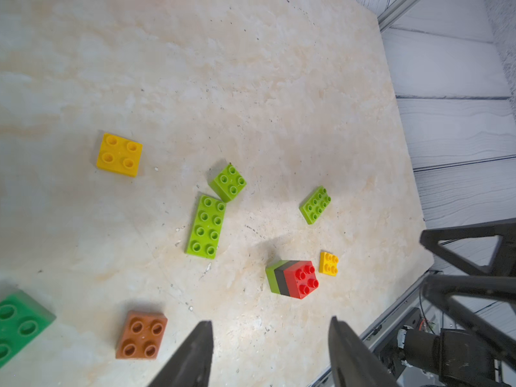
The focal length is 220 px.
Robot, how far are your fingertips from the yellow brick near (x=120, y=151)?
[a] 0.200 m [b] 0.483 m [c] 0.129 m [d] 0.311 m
a
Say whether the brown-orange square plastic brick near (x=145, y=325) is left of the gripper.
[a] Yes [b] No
a
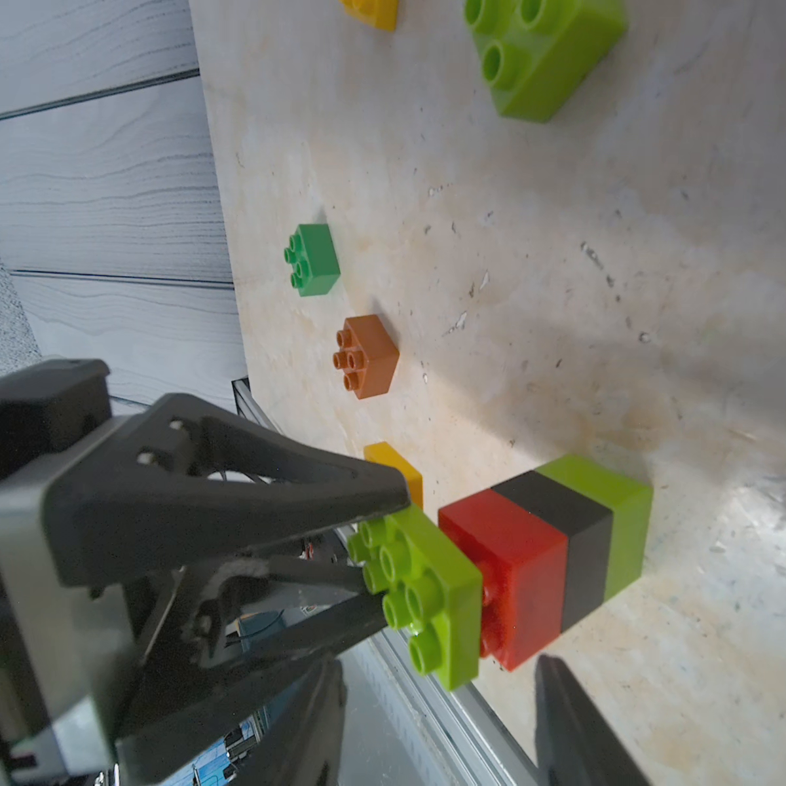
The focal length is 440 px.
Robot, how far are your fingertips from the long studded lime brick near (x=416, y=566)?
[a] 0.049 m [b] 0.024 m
b
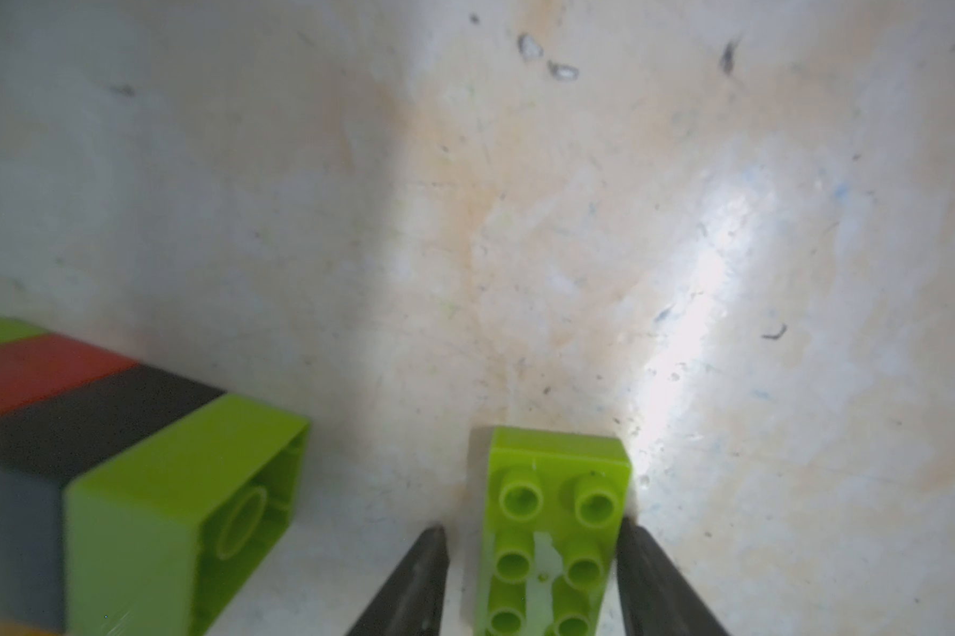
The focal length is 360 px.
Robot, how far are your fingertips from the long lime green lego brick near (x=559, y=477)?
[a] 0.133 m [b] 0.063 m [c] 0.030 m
c
